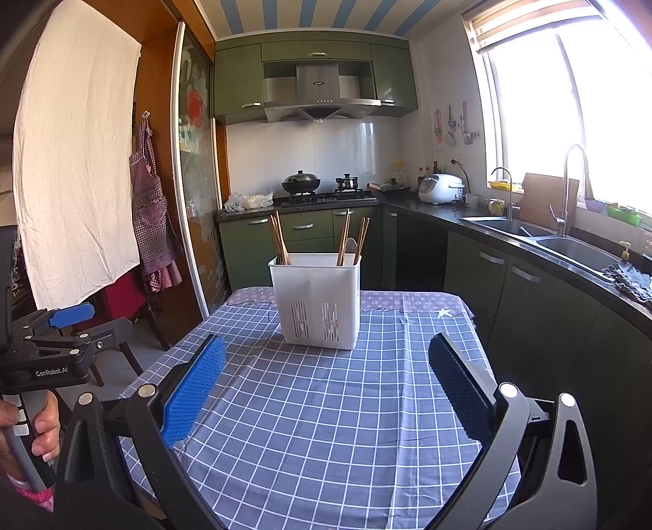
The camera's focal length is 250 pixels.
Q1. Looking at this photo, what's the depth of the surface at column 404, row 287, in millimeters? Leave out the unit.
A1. 1704

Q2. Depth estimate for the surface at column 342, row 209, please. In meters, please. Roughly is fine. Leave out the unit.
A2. 1.87

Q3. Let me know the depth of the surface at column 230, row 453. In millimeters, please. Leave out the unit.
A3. 231

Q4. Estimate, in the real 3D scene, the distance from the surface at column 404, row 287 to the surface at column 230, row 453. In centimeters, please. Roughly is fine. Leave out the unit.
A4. 162

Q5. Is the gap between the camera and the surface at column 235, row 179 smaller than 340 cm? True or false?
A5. True

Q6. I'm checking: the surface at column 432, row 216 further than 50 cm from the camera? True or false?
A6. True

